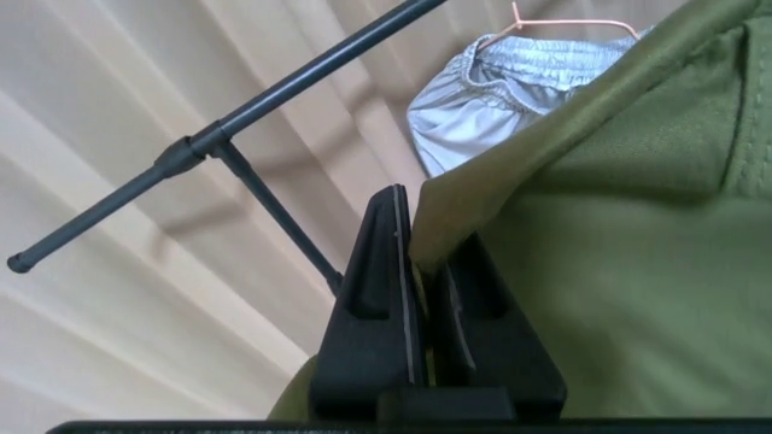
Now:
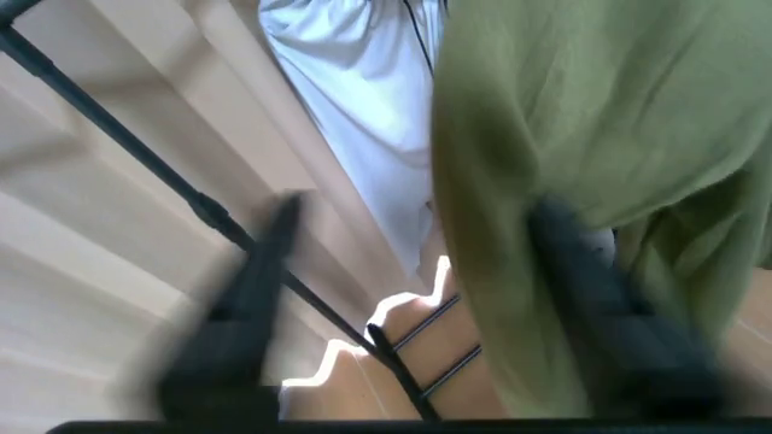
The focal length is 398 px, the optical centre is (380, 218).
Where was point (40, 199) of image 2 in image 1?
[206, 255]
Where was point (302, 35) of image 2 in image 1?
[447, 135]
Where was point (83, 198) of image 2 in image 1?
[236, 255]
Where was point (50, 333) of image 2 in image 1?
[188, 363]
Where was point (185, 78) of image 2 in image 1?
[332, 159]
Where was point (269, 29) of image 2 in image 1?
[415, 125]
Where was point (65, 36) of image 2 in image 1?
[251, 129]
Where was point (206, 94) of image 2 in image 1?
[348, 173]
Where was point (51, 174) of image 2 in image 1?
[217, 234]
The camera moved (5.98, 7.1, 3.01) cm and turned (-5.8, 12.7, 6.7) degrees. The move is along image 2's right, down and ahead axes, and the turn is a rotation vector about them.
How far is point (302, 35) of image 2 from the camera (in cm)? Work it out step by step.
In image 1: (447, 135)
Lens distortion: small
With the camera's turn undone = (447, 135) rotated by (5.8, -12.7, -6.7) degrees = (346, 91)
Shift in y = 91 - 35 = 56 px
Pixels from centre = 91 - 218 = -127 px
Depth = (focal length × move down - pixels from centre × move ahead) / shift = (398 × 7.1 - (-127) × 3.01) / 56 = (2825.8 - (-382.27)) / 56 = 3208.07 / 56 = 57.3 cm
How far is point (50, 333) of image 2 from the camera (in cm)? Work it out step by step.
In image 1: (188, 363)
Lens distortion: small
With the camera's turn undone = (188, 363) rotated by (5.8, -12.7, -6.7) degrees = (94, 364)
Shift in x = 94 - 50 = 44 px
Pixels from centre = 94 - 380 = -286 px
Depth = (focal length × move right - pixels from centre × move ahead) / shift = (398 × 5.98 - (-286) × 3.01) / 44 = (2380.04 - (-860.86)) / 44 = 3240.9 / 44 = 73.7 cm
